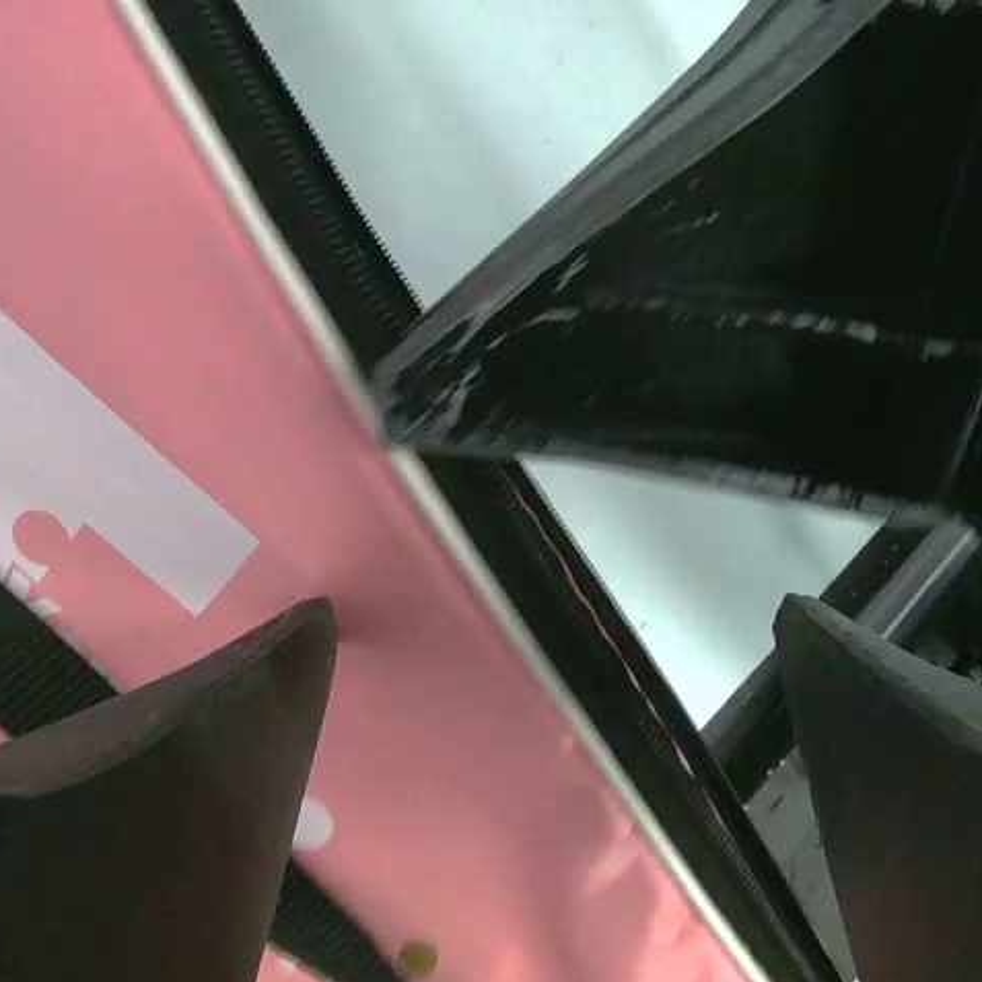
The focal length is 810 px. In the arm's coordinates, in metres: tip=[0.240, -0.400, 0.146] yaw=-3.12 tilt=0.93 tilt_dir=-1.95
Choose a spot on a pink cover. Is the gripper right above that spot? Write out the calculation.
Pink cover: at (124, 289)
Going straight down, the gripper lands at: (553, 595)
Error right in the image ≈ -0.069 m
Error up in the image ≈ 0.054 m
Image right, in the arm's axes = (cos(yaw), sin(yaw)) = (cos(-3.12), sin(-3.12)) = (-1.000, -0.022)
Image up, in the arm's axes = (-sin(yaw), cos(yaw)) = (0.022, -1.000)
Move = error right × image right + error up × image up = -0.069 × (-1.000, -0.022) + 0.054 × (0.022, -1.000) = (0.070, -0.052) m
Target = tip + move = (0.240, -0.400) + (0.070, -0.052) = (0.310, -0.452) m
Distance to move = √(0.070² + (-0.052)²) = 0.087 m
Lined up (within 0.02 m)? 0.087 ≥ 0.02, so no
